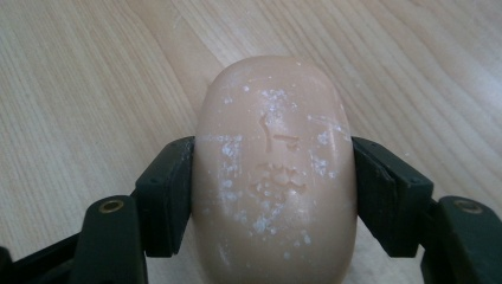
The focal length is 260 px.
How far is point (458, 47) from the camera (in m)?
0.140
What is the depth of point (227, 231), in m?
0.068
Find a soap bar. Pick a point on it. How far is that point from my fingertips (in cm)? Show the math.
Where the fingertips would meet: pixel (270, 156), depth ≈ 11.2 cm
Soap bar: pixel (274, 210), depth ≈ 6.8 cm
Forward = object depth − fingertip depth = 6.8 − 11.2 = -4.4 cm
Right of the fingertips ≈ -0.3 cm
Down from the fingertips ≈ 1.1 cm
Distance = √(forward² + right² + down²) = √((-4.4)² + (-0.3)² + 1.1²) = 4.5 cm
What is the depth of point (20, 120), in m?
0.125
